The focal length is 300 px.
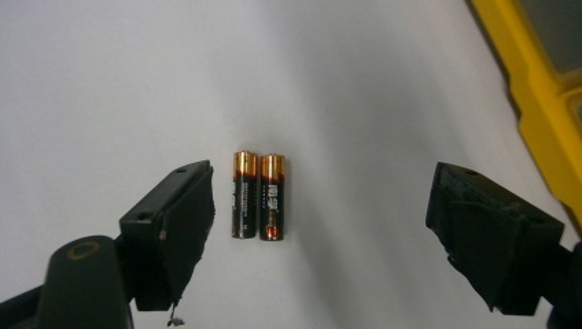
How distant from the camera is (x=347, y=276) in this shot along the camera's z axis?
18.4 cm

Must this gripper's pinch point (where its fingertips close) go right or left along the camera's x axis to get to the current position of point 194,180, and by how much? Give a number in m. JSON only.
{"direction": "left", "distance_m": 0.037}

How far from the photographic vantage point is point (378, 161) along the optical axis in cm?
19.0

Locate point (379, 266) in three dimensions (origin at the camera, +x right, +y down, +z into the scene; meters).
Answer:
(0.056, 0.064, 0.186)

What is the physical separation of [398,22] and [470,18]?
50 mm

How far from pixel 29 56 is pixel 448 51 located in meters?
0.266

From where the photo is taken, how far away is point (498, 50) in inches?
7.39

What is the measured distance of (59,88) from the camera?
0.593 ft

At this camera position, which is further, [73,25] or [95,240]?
[73,25]

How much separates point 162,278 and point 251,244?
11.5cm

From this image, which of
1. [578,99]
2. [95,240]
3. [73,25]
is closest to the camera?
[95,240]

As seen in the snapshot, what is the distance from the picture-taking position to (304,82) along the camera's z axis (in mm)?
191

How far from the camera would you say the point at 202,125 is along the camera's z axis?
7.27 inches

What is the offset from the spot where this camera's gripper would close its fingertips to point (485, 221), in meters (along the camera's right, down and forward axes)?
(0.039, 0.007, -0.040)

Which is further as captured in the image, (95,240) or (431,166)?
(431,166)

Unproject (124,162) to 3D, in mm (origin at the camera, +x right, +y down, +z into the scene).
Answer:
(-101, -1, 180)

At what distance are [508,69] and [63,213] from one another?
0.941ft

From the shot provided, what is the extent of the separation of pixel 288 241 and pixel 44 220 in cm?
14.5

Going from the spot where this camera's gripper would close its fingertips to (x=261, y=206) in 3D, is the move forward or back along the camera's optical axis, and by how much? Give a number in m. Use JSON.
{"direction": "forward", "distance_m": 0.059}

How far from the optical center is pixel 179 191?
78 mm

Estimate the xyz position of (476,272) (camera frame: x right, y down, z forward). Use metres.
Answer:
(0.047, 0.027, 0.075)

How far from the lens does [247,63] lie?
0.621 ft

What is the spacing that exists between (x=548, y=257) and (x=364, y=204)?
0.125 metres

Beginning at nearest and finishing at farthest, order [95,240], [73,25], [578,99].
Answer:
[95,240], [578,99], [73,25]

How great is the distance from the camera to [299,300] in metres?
0.181

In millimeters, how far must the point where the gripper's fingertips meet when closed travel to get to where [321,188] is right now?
76
